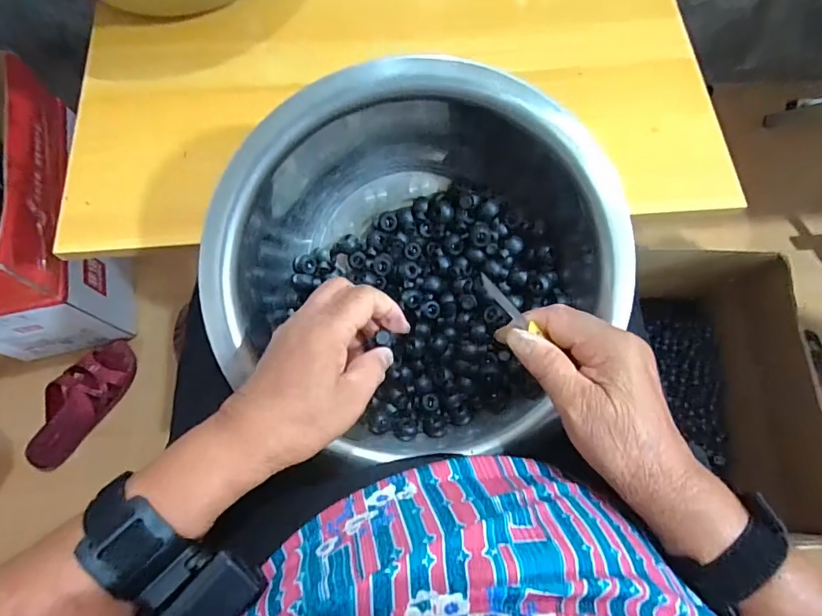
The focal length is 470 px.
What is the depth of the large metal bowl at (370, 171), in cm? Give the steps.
Opposite edges: (197, 258), (635, 258)
True span ≈ 35.4 cm
Span in the image = 635 - 197 = 438 px
Distance = focal length × true span / span in the image = 470 × 35.4 / 438 = 38.0 cm
